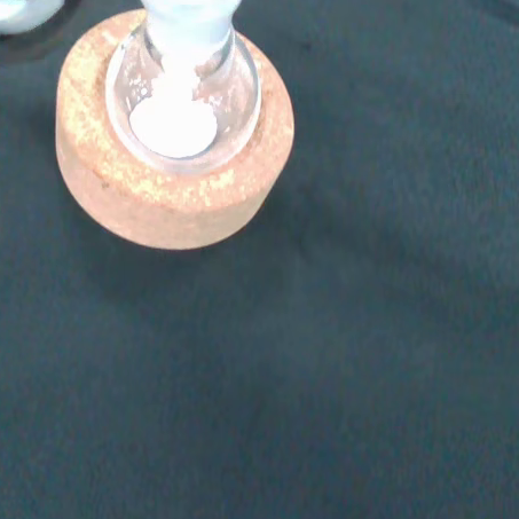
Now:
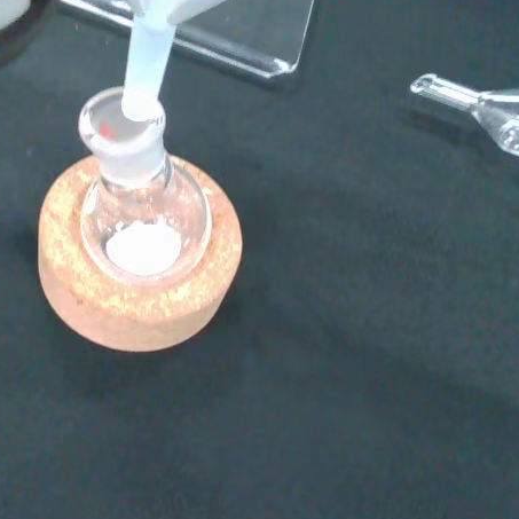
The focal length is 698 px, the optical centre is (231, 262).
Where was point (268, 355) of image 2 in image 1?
[316, 261]
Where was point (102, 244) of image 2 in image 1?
[132, 119]
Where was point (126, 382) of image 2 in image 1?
[156, 284]
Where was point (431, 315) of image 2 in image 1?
[500, 224]
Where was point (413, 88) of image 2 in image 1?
out of view
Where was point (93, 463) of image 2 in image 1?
[118, 372]
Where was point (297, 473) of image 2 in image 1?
[347, 393]
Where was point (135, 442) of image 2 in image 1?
[166, 352]
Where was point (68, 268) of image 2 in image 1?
[92, 145]
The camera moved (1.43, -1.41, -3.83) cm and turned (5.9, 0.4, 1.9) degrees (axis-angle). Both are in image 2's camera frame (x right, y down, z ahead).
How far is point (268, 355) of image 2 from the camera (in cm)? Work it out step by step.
In image 1: (316, 261)
Lens distortion: small
Without the rotation = (316, 261) rotated by (-5.9, -0.4, -1.9) degrees = (313, 330)
Parallax in x = 313 − 268 = 45 px
Pixels from centre = 313 − 231 = 82 px
Depth = (focal length × move right − pixels from centre × move ahead) ÷ parallax = (698 × 1.43 − 82 × (-3.83)) ÷ 45 = (998.14 − (-314.06)) ÷ 45 = 1312.2 ÷ 45 = 29.2 cm
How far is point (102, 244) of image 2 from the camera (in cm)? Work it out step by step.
In image 1: (132, 119)
Lens distortion: small
Without the rotation = (132, 119) rotated by (-5.9, -0.4, -1.9) degrees = (125, 196)
Parallax in y = 196 − 244 = -48 px
Pixels from centre = 196 − 262 = -66 px
Depth = (focal length × move down − pixels from centre × move ahead) ÷ parallax = (698 × (-1.41) − (-66) × (-3.83)) ÷ (-48) = (-984.18 − 252.78) ÷ (-48) = -1236.96 ÷ (-48) = 25.8 cm
